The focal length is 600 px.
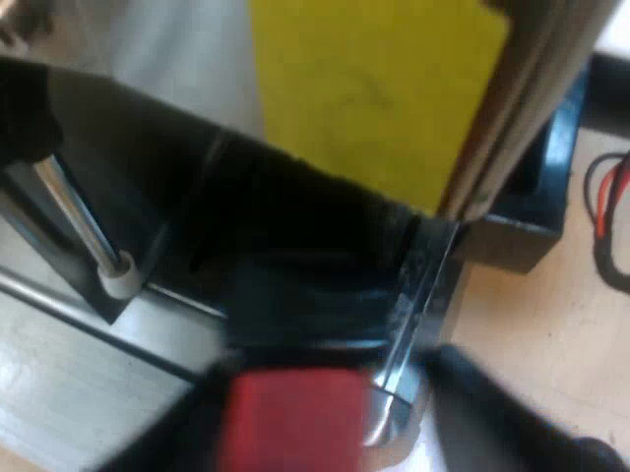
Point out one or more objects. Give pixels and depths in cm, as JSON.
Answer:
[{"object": "wooden table", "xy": [551, 334], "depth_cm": 31.0}, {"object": "metal rod", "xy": [74, 221], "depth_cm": 17.4}, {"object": "yellow panel", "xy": [379, 93], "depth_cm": 6.0}]

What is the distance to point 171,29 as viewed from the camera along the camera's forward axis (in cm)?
6.7

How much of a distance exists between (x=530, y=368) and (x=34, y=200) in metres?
0.239

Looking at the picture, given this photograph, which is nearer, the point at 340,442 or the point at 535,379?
the point at 340,442

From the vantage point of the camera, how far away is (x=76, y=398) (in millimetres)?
238

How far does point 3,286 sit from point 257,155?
12.4 cm

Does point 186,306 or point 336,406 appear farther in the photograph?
point 186,306

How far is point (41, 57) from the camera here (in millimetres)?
85

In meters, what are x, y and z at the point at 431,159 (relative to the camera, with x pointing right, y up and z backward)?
(0.012, 0.010, -0.067)

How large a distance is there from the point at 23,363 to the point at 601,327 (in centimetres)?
27.5

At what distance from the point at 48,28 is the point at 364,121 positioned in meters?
0.046

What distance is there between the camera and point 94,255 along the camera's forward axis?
0.652 ft

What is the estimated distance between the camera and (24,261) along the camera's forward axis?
10.15 inches

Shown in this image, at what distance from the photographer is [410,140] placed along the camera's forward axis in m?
0.065

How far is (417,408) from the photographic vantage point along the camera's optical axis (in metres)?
0.248

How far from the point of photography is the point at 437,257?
0.263m

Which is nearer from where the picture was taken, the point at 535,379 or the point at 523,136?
the point at 523,136

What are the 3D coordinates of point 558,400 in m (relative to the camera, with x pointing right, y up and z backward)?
(0.116, -0.074, -0.296)
